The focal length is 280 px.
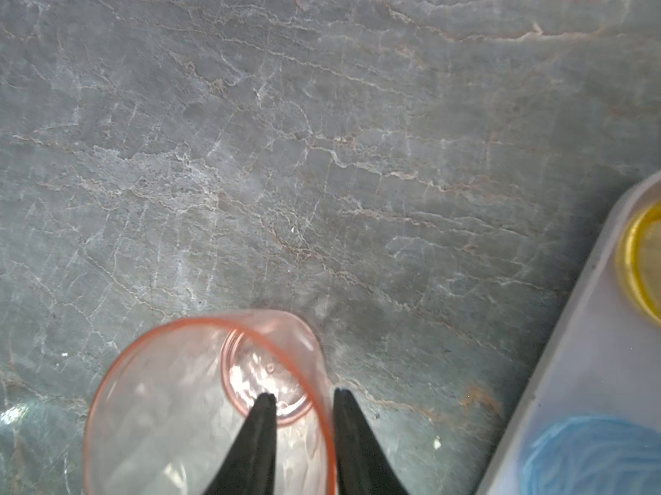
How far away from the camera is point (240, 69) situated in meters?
0.163

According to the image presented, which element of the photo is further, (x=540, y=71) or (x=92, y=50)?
(x=92, y=50)

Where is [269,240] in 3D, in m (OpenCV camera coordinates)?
(-0.035, -0.004, 0.155)

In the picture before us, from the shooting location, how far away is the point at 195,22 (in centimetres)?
16.8

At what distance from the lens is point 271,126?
16.0 centimetres

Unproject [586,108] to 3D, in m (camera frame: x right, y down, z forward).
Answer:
(0.124, -0.064, 0.149)

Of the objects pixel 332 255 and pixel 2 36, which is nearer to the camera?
pixel 332 255

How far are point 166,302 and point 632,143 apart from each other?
0.827 ft

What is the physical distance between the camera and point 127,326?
0.518 feet

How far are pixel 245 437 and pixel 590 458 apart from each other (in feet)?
0.419

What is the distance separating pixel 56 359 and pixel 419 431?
21.8 centimetres

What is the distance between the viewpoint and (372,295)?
15.0 cm

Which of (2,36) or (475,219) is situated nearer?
(475,219)

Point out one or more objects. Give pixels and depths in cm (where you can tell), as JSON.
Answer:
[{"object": "lavender tray", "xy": [585, 342], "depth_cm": 13.6}, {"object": "short pink glass", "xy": [191, 407]}]

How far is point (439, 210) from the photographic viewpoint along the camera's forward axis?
150 millimetres

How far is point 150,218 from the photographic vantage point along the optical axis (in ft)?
0.529

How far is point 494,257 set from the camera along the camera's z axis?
0.147 metres

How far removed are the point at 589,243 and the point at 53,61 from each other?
13.34 inches
